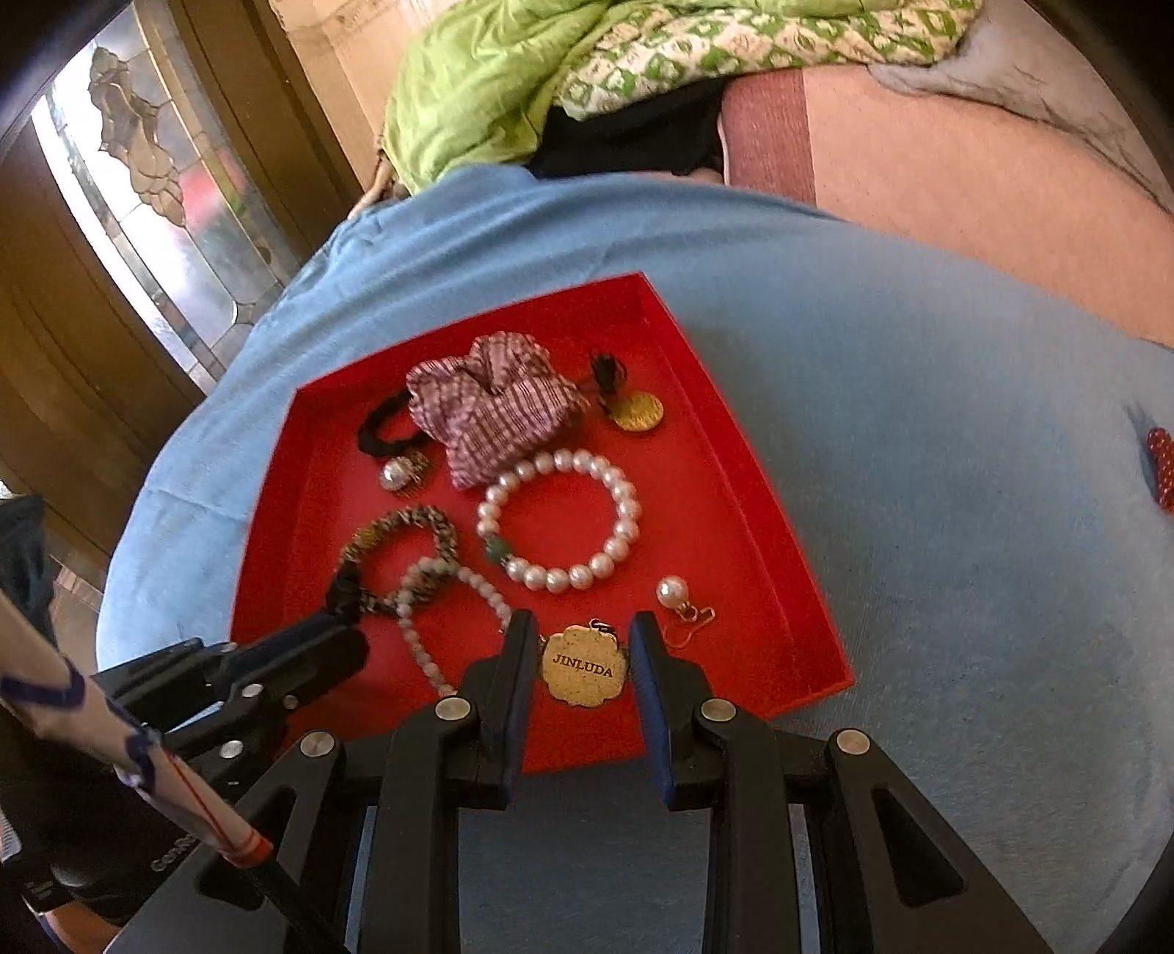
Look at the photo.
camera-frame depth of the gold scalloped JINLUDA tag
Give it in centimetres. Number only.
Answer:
11
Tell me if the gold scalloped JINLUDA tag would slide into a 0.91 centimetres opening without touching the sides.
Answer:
no
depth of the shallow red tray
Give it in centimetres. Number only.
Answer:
15
